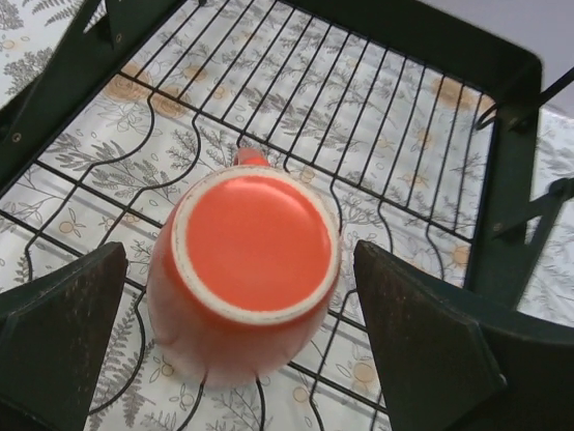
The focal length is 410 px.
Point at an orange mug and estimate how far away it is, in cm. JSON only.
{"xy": [244, 271], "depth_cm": 13.1}
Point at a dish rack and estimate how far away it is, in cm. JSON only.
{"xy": [398, 107], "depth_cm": 34.9}
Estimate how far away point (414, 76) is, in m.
0.360
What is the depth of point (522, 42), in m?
0.353
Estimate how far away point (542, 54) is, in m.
0.351
